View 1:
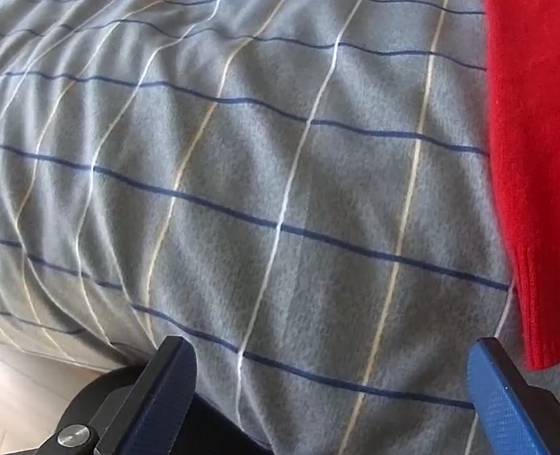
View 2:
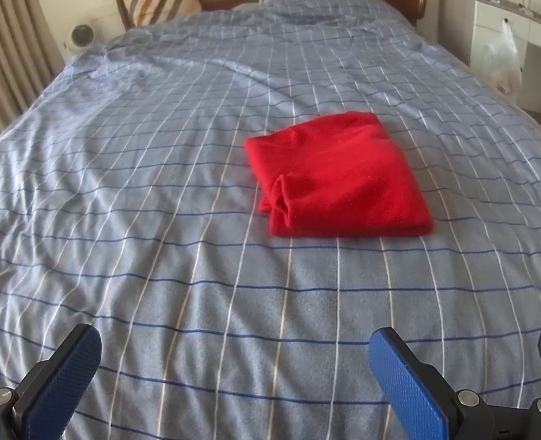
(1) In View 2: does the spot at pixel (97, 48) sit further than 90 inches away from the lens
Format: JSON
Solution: {"estimate": false}
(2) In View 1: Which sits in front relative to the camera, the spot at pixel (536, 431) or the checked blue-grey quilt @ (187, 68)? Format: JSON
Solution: {"estimate": "spot at pixel (536, 431)"}
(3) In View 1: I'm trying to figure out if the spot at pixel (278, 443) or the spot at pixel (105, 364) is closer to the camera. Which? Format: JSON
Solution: {"estimate": "spot at pixel (278, 443)"}
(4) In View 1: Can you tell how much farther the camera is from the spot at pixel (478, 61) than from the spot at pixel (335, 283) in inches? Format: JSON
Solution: {"estimate_in": 1.0}
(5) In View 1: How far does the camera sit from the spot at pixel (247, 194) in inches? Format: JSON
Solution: {"estimate_in": 7.2}
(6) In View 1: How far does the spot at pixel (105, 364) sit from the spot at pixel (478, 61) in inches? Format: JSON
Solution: {"estimate_in": 10.3}
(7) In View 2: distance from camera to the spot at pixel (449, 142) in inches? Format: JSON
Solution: {"estimate_in": 18.5}
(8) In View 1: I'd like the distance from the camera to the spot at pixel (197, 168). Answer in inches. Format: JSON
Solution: {"estimate_in": 7.5}
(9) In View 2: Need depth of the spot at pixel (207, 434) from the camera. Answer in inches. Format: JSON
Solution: {"estimate_in": 8.7}
